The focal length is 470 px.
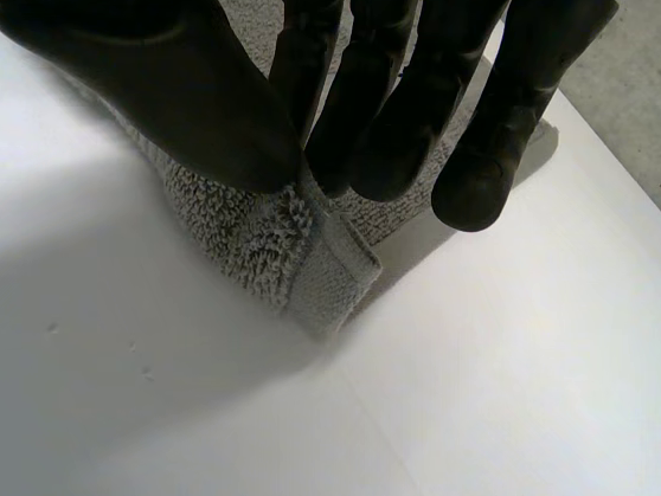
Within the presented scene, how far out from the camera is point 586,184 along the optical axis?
45.6 centimetres

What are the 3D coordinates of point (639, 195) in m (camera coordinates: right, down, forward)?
(0.345, -0.058, 0.524)

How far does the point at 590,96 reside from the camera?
0.556m

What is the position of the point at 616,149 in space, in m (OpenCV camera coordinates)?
(0.342, -0.118, 0.557)

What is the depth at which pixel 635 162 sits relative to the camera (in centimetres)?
55.0

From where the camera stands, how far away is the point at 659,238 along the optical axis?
19.30 inches

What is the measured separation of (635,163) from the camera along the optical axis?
551 millimetres

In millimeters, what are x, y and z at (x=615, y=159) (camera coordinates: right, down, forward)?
(331, -103, 542)

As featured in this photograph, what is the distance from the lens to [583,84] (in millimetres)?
556

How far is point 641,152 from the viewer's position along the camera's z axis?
544 millimetres

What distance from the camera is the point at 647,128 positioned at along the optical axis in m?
0.533

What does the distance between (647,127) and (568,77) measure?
0.105 meters

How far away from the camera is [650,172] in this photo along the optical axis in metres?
0.544
